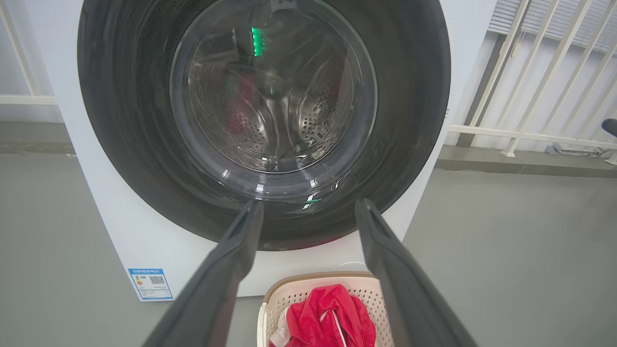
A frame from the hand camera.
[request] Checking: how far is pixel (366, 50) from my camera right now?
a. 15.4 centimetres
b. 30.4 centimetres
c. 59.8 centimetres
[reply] b
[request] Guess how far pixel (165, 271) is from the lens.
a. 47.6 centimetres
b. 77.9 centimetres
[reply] a
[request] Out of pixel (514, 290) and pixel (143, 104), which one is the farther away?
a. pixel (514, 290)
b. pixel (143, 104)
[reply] a
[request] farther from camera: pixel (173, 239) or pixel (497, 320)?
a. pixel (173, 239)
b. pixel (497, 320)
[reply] b
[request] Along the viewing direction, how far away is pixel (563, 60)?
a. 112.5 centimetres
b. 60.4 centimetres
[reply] a
